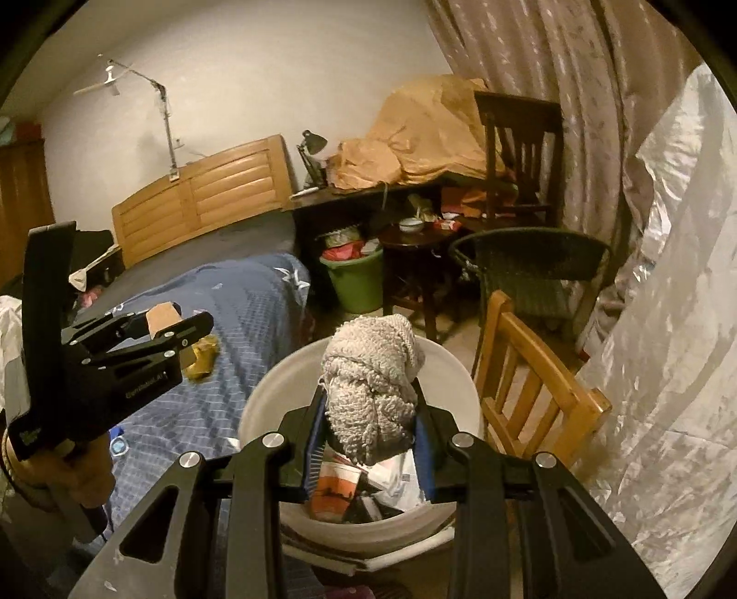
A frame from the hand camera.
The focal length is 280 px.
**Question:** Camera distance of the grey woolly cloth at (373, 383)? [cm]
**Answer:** The depth is 10.1 centimetres.

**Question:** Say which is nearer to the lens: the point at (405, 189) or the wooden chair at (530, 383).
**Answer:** It looks like the wooden chair at (530, 383) is nearer.

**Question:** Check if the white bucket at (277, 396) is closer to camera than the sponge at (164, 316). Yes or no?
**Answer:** no

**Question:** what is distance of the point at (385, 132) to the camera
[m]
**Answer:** Somewhere near 1.433 metres.

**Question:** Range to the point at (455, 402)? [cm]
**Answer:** 30.3 centimetres.

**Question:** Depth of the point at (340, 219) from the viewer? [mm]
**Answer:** I'd say 1370 millimetres.

